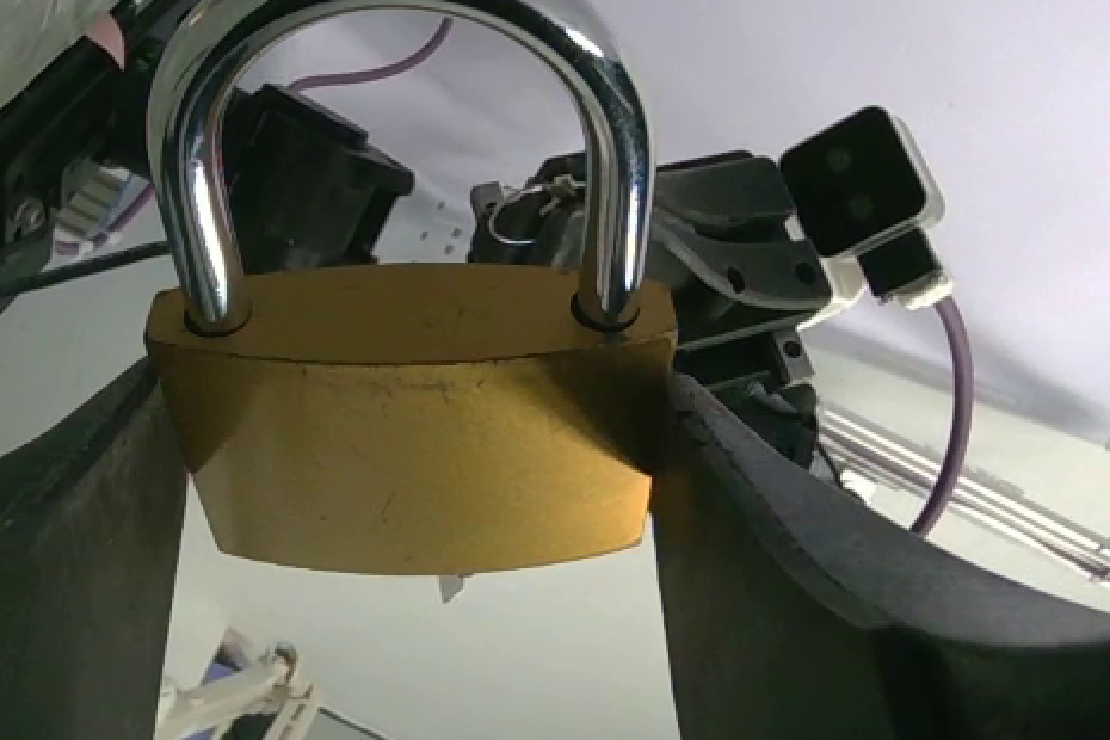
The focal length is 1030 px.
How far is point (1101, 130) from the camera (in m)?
0.697
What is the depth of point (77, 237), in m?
0.559
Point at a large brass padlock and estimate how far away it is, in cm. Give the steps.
Position in the image: (416, 407)
Edges: (173, 253), (645, 253)
Apparent size = 645 - 173 = 472 px
Actual size ≈ 5.4 cm
Distance from the camera = focal length · actual size / apparent size = 1030 · 5.4 / 472 = 11.8 cm
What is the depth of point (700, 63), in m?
0.742
